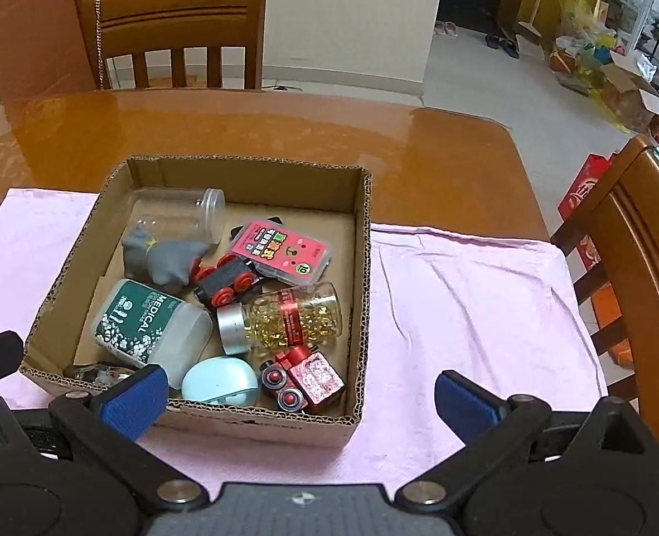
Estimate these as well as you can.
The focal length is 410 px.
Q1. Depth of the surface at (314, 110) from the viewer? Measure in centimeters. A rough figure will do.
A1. 58 centimeters

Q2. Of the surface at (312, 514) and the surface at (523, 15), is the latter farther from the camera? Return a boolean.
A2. true

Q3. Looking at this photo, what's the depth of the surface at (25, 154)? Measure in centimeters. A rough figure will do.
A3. 49 centimeters

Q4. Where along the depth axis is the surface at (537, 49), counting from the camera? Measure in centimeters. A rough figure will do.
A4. 290 centimeters

